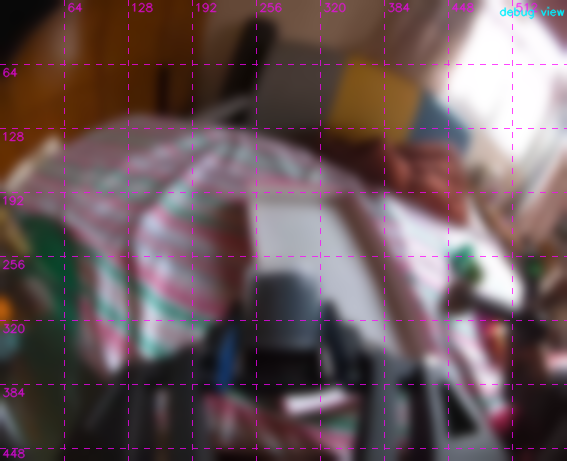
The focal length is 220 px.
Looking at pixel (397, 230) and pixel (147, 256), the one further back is pixel (397, 230).
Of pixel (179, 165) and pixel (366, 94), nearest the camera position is pixel (179, 165).
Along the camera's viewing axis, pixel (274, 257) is 0.265 m out.
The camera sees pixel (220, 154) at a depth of 0.406 m.
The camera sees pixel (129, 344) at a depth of 0.156 m.
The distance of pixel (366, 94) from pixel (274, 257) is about 0.935 m.
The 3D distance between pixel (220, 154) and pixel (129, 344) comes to 0.380 m.
